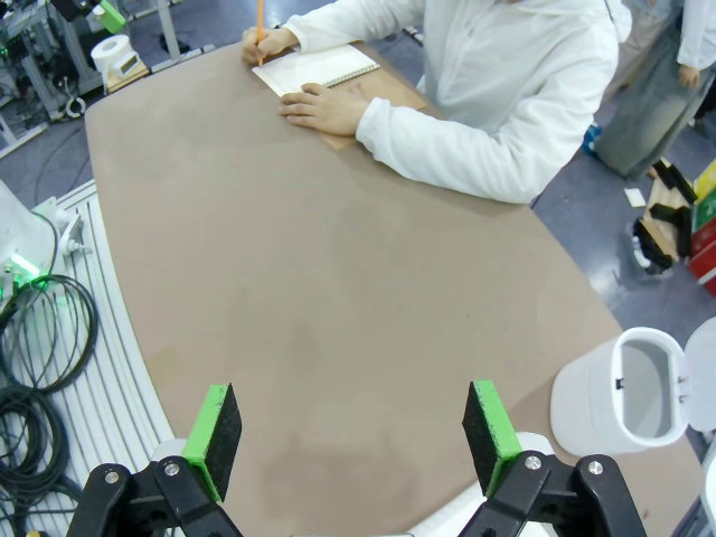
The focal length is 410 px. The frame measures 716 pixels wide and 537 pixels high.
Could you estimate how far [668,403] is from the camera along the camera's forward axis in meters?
0.36

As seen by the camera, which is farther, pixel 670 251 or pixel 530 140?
pixel 670 251

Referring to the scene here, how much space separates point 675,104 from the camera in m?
1.30

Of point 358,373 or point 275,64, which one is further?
point 275,64

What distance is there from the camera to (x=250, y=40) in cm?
66.8

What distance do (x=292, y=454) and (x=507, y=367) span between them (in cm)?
28.3

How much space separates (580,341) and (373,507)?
1.159 feet

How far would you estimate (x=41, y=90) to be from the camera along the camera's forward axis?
1589mm

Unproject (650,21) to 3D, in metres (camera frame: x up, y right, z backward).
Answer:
(1.015, 1.155, -1.072)

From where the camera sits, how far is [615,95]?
1915 mm

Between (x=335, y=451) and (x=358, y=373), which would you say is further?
(x=358, y=373)

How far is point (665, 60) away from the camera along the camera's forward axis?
1.18 meters

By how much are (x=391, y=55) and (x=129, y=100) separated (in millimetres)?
1803

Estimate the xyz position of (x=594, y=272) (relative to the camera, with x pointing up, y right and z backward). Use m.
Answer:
(0.022, 1.047, -1.609)

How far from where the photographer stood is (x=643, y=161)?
5.649 ft

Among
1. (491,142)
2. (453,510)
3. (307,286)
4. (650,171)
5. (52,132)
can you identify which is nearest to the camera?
(453,510)

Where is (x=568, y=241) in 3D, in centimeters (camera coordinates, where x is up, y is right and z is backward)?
(16.3, 94.3, -166.8)

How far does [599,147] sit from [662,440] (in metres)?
2.04

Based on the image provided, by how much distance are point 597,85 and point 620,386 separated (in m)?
0.43

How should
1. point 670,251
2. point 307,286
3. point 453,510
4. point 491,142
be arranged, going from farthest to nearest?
1. point 670,251
2. point 491,142
3. point 307,286
4. point 453,510

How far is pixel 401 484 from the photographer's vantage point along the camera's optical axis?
1.370 ft

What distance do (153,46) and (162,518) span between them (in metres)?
2.91

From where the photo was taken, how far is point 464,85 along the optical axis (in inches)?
26.56
